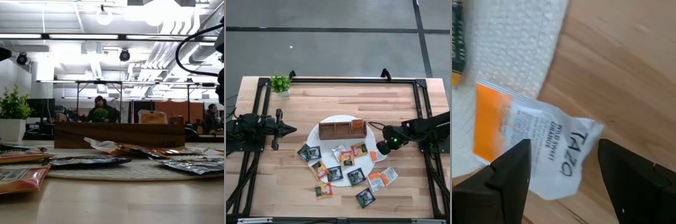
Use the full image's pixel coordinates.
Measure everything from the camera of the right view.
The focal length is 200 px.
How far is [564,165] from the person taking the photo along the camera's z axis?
0.124 meters

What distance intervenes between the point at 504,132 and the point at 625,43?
0.092 m

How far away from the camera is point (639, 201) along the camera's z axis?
0.232ft

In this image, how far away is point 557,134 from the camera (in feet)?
0.392

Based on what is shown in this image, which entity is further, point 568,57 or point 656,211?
point 568,57

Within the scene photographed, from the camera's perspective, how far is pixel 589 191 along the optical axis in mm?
126

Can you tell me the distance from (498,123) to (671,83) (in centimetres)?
10.3

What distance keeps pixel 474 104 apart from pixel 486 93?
1.8cm

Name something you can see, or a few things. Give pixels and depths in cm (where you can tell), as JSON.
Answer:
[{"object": "mat", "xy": [515, 43], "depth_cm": 11.3}, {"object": "white-and-orange wild sweet orange sachet", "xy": [533, 146]}]

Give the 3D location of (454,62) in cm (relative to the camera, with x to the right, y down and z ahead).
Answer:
(-7.5, -3.4, 13.2)

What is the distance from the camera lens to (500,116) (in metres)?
0.133

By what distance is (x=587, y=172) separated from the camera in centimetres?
12.2

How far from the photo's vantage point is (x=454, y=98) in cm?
14.8

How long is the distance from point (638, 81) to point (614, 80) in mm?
11

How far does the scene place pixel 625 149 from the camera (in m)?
0.095

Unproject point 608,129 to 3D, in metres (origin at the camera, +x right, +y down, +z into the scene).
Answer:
(0.023, 0.009, 0.108)

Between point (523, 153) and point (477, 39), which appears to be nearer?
point (523, 153)
